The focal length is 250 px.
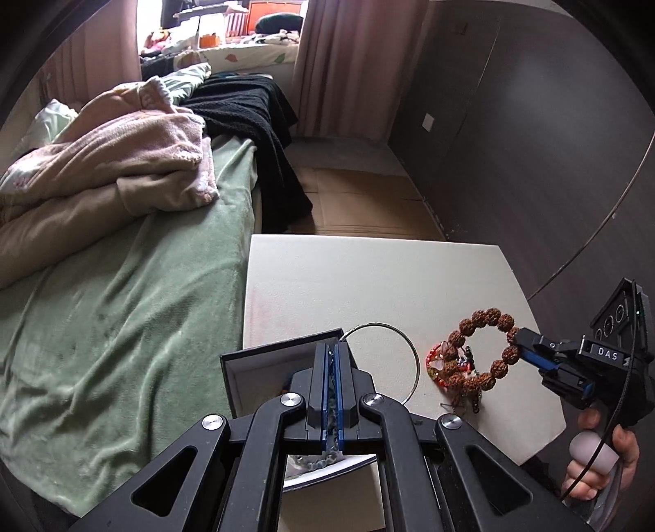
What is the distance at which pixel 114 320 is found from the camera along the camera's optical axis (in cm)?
22.0

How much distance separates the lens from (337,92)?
3.781ft

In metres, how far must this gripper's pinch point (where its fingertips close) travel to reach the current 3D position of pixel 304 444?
0.066

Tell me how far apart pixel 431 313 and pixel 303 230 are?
74.3 centimetres

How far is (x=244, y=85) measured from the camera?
2.381 feet

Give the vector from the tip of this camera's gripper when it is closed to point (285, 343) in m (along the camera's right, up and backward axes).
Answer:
(-0.034, -0.012, -0.062)

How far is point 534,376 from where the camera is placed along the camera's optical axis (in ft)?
0.844

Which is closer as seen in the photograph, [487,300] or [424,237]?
[487,300]

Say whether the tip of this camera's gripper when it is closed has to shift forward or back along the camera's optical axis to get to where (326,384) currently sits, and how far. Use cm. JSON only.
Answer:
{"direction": "back", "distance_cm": 3.8}

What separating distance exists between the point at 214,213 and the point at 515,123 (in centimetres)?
94.7

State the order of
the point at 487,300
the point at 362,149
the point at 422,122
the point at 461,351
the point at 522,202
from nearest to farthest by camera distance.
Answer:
1. the point at 461,351
2. the point at 487,300
3. the point at 522,202
4. the point at 422,122
5. the point at 362,149

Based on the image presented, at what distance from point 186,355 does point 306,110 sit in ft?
4.812

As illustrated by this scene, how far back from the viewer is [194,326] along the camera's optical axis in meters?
0.245

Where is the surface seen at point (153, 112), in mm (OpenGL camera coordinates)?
(-349, 340, -317)

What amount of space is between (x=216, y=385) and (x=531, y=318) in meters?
0.456

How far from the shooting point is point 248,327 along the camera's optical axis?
0.252 metres

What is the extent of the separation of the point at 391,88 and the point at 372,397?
5.361ft

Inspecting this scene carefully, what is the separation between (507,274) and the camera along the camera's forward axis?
360 millimetres

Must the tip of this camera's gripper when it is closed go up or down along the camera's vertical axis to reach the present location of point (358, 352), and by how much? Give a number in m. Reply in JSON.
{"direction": "down", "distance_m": 0.037}

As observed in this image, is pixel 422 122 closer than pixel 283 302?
No

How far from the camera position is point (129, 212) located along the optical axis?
275 millimetres

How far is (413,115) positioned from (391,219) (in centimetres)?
73.6

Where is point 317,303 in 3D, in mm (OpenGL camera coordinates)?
(-14, -21, -283)

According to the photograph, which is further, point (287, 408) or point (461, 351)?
point (461, 351)

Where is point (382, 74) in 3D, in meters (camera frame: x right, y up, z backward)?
(0.310, 1.212, -1.055)

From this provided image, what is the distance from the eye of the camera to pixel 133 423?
16.6 cm

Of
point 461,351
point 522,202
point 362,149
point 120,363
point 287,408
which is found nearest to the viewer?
point 287,408
